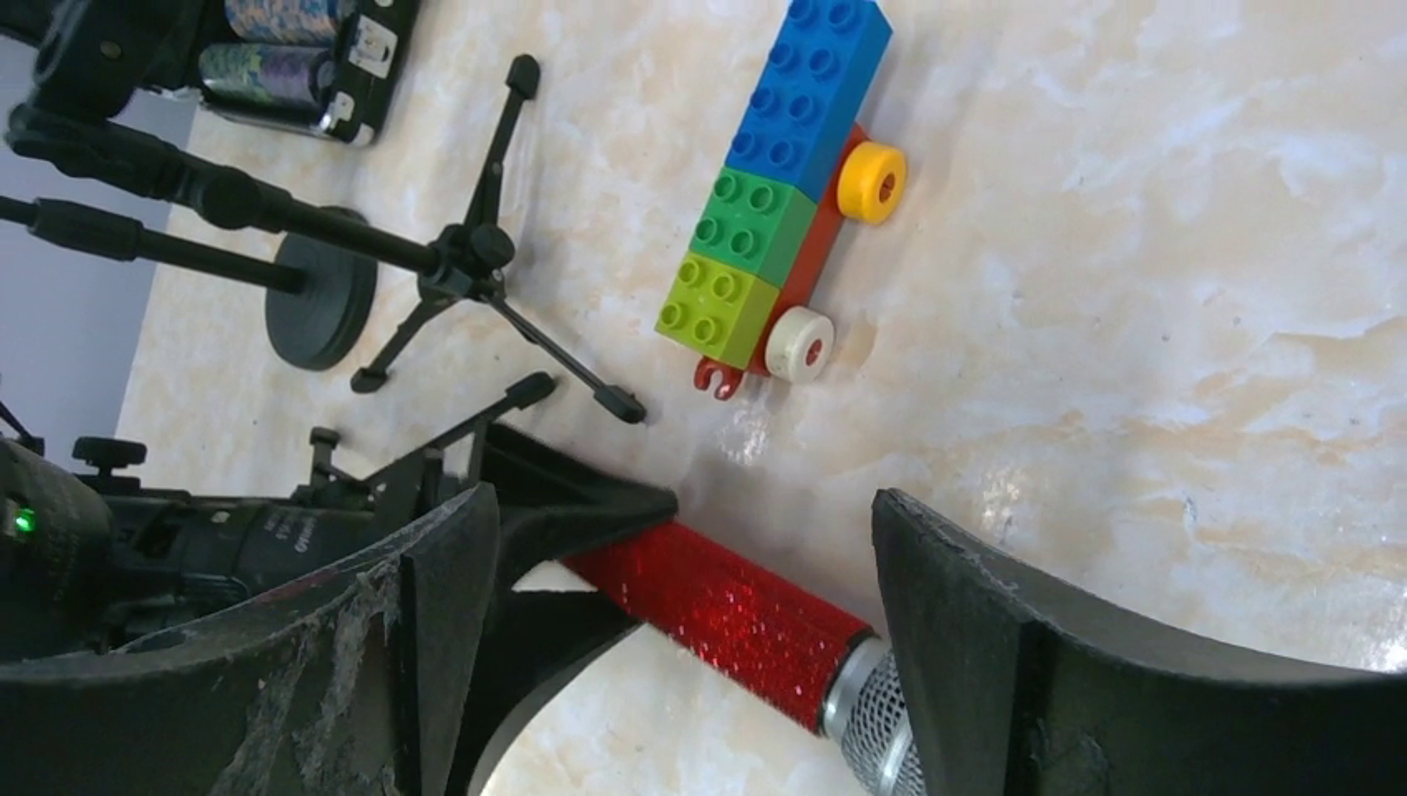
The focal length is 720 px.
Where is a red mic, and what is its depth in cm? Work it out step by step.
Pixel: (759, 629)
Endpoints: (740, 683), (807, 593)
Size in the image = √((807 - 740)² + (683 - 593)²) = 112 px
Physical size ≈ 3.8 cm
Distance = focal length × physical size / size in the image = 720 × 3.8 / 112 = 24.4 cm
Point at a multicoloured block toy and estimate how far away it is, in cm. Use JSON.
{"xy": [808, 174], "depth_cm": 24.1}
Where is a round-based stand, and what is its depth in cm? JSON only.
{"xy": [314, 319], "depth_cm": 45.1}
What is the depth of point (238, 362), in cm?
53.5
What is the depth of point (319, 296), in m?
0.450
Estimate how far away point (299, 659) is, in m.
0.073
